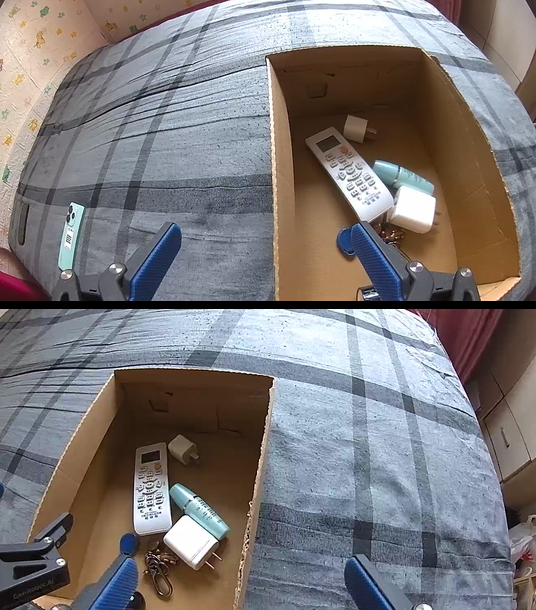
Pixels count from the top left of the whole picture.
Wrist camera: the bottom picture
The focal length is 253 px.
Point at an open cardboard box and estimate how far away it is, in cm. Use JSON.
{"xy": [256, 486], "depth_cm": 20.5}
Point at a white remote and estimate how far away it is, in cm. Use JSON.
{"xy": [151, 486], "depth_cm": 30.5}
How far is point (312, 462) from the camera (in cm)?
34.9
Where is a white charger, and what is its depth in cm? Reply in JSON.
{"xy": [189, 542], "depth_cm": 26.8}
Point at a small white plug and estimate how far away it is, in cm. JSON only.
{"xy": [182, 448], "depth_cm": 32.7}
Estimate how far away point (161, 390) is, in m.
0.308
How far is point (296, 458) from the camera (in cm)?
35.1
